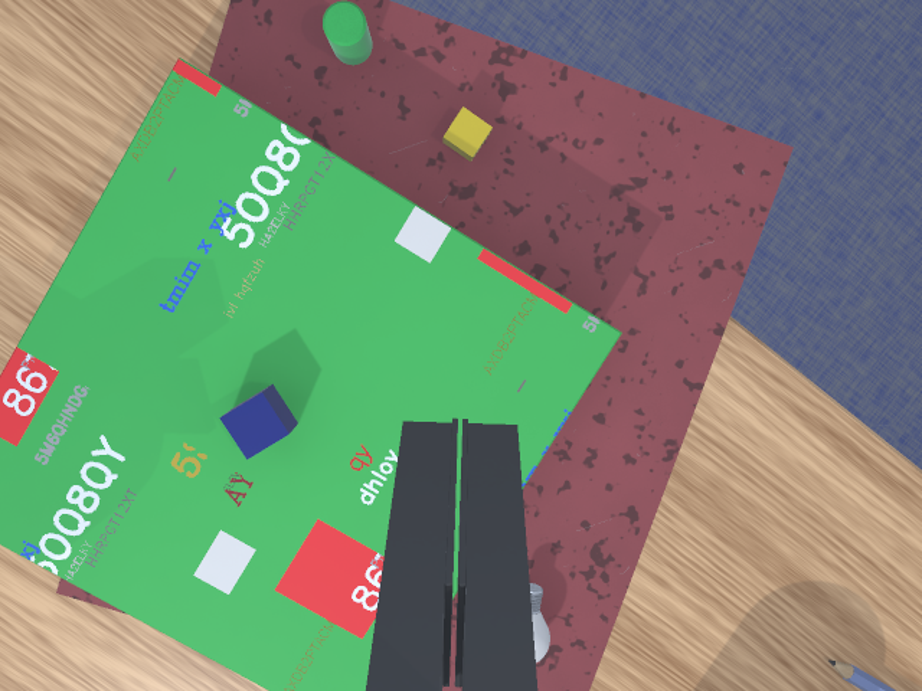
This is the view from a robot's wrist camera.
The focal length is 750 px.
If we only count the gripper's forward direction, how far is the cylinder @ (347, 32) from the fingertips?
10.2 in
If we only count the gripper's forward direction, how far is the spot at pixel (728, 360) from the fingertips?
9.4 in
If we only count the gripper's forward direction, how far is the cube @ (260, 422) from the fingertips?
6.1 in
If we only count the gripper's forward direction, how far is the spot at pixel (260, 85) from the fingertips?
11.1 in
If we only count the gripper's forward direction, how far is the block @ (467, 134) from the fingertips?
10.3 in
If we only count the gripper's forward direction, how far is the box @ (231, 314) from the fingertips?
7.6 in
